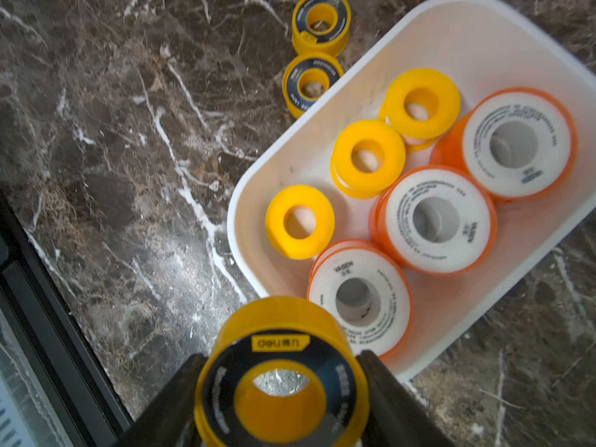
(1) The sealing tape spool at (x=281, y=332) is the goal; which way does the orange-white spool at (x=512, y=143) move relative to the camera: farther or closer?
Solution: Closer.
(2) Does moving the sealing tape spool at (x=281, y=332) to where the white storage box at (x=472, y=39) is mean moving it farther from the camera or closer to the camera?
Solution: Farther.
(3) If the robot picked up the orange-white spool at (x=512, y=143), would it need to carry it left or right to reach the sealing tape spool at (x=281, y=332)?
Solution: Left.
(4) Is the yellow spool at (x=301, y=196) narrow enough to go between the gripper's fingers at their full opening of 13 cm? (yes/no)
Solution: Yes.
